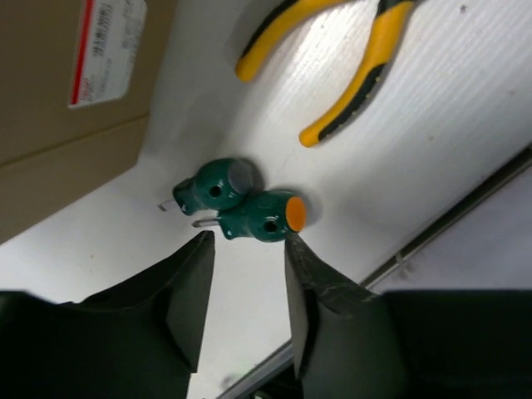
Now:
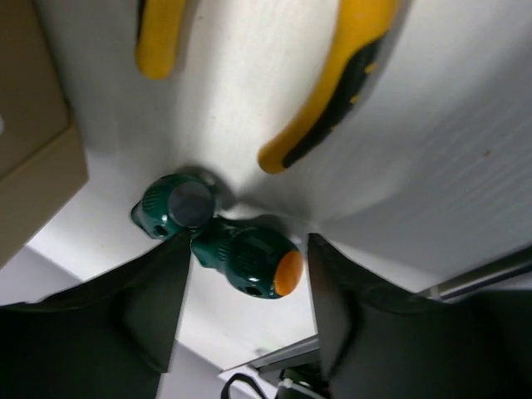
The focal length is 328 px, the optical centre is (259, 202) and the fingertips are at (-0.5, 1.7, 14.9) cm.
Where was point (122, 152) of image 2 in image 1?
[175, 147]
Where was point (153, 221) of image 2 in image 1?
[210, 184]
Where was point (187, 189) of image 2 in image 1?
[236, 165]
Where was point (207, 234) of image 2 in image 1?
[238, 205]
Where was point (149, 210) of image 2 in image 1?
[207, 176]
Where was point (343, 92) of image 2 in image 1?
[363, 89]
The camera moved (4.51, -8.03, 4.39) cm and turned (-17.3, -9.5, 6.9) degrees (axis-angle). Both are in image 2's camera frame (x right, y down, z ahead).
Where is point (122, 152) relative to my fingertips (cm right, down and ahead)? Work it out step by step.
Match in image 1: (175, 147)
Lens distortion: small
Without the rotation = (175, 147) rotated by (17.3, 9.5, -6.9) degrees = (213, 48)
Parallax in y = 48 - 152 = -104 px
Pixels from centre = 48 - 202 = -154 px
Depth = (focal length × move down - pixels from centre × move ahead) / parallax = (328 × (-8.03) - (-154) × 4.39) / (-104) = (-2633.84 - (-676.06)) / (-104) = -1957.78 / (-104) = 18.8 cm
Right of the camera = (x - centre x) × depth / focal length = (122 - 259) × 18.8 / 328 = -7.9 cm
Down from the camera = (y - centre y) × depth / focal length = (152 - 202) × 18.8 / 328 = -2.9 cm
Offset = (right, down, depth) - fingertips = (-7.9, -2.9, 18.8) - (-0.5, 1.7, 14.9) = (-7.4, -4.6, 3.9) cm
Is that point where the fingertips would close? no
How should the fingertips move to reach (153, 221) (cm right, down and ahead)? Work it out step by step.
Match in image 1: (210, 184)
Lens distortion: small
Without the rotation = (210, 184) rotated by (17.3, 9.5, -6.9) degrees = (256, 84)
Parallax in y = 84 - 221 = -137 px
Pixels from centre = 84 - 202 = -118 px
Depth = (focal length × move down - pixels from centre × move ahead) / parallax = (328 × (-8.03) - (-118) × 4.39) / (-137) = (-2633.84 - (-518.02)) / (-137) = -2115.82 / (-137) = 15.4 cm
Right of the camera = (x - centre x) × depth / focal length = (153 - 259) × 15.4 / 328 = -5.0 cm
Down from the camera = (y - centre y) × depth / focal length = (221 - 202) × 15.4 / 328 = 0.9 cm
Offset = (right, down, depth) - fingertips = (-5.0, 0.9, 15.4) - (-0.5, 1.7, 14.9) = (-4.5, -0.8, 0.5) cm
Is that point where the fingertips would close? maybe
